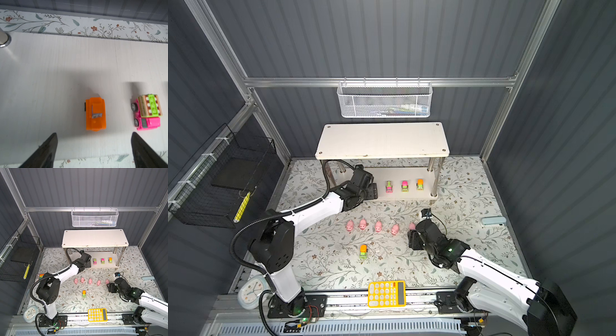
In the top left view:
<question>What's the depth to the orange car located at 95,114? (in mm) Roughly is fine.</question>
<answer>~121 mm</answer>
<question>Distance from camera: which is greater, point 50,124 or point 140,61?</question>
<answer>Point 140,61</answer>
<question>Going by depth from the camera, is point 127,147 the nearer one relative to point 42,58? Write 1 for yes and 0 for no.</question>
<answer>1</answer>
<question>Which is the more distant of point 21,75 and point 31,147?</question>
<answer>Point 21,75</answer>
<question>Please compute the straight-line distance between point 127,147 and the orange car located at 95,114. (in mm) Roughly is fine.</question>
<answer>~75 mm</answer>
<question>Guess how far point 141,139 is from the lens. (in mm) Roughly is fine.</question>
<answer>~77 mm</answer>
